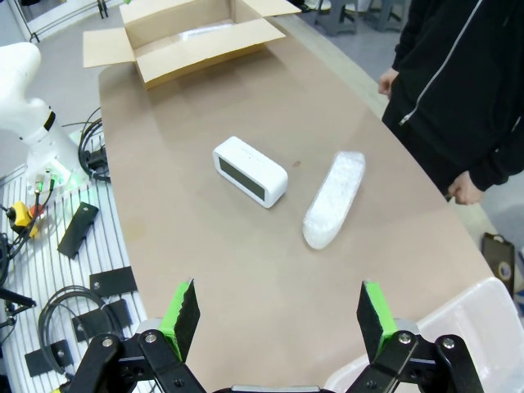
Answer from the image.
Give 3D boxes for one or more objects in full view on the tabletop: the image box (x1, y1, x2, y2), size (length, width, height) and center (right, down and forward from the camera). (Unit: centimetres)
bubble wrapped package: [303, 151, 365, 250], [17.0, 5.5, 7.8], [11.9, 1.0, 48.4] cm
white digital clock: [213, 137, 288, 208], [13.6, 5.6, 7.0], [-1.9, -3.6, 51.8] cm

